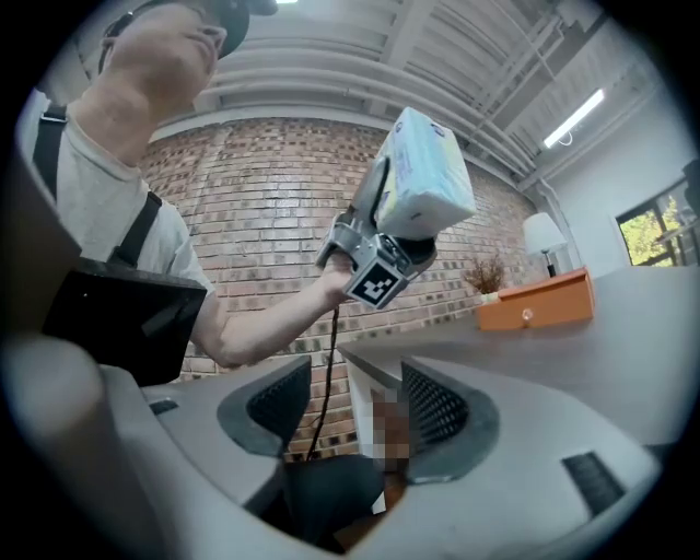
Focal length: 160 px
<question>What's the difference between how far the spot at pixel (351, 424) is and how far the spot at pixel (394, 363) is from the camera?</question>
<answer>About 31.2 cm.</answer>
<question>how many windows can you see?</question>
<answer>just one</answer>
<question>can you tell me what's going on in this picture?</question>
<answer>a person in a light t-shirt with dark straps is using a handheld gripper to hold up a plastic-wrapped pack in a room with a brick wall.</answer>
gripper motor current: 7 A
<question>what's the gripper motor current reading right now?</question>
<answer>the gripper motor current is 7 A.</answer>
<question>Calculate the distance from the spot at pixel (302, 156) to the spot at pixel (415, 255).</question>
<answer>About 95.3 cm.</answer>
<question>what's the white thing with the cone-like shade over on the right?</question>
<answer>it's a table lamp.</answer>
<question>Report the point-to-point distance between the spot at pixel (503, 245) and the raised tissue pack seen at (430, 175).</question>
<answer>About 154.4 cm.</answer>
